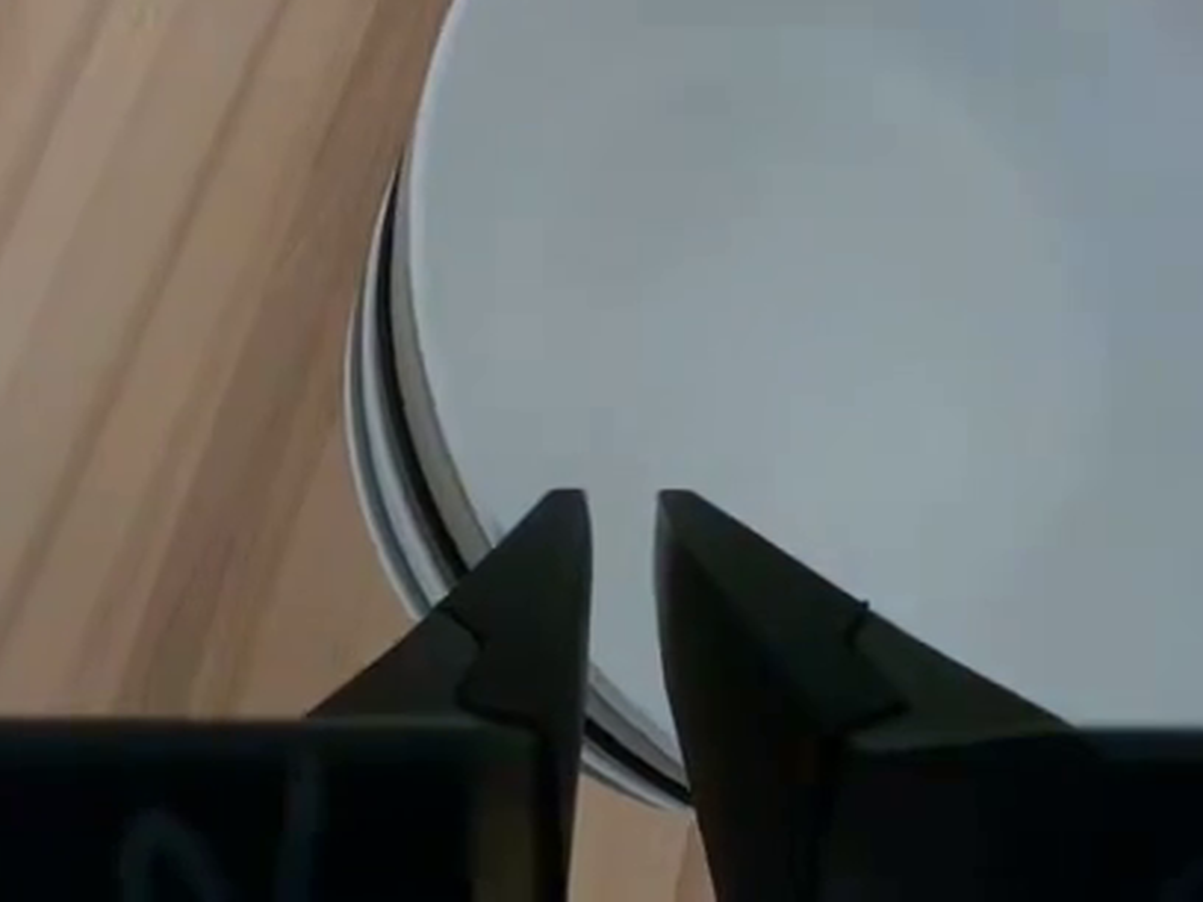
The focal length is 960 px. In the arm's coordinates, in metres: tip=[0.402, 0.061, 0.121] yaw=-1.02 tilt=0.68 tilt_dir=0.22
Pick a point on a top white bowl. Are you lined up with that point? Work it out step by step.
Top white bowl: at (930, 284)
Where the gripper would land if lowered vertically: (460, 607)
Gap right in the image ≈ 0.065 m
Gap up in the image ≈ 0.050 m
Image right, in the arm's axes = (cos(yaw), sin(yaw)) = (cos(-1.02), sin(-1.02)) = (0.523, -0.852)
Image up, in the arm's axes = (-sin(yaw), cos(yaw)) = (0.852, 0.523)
Move = gap right × image right + gap up × image up = 0.065 × (0.523, -0.852) + 0.050 × (0.852, 0.523) = (0.077, -0.029) m
Goal = tip + move = (0.402, 0.061) + (0.077, -0.029) = (0.479, 0.032) m
Distance to move = √(0.077² + (-0.029)²) = 0.082 m
Lined up (within 0.02 m)? 0.082 ≥ 0.02, so no
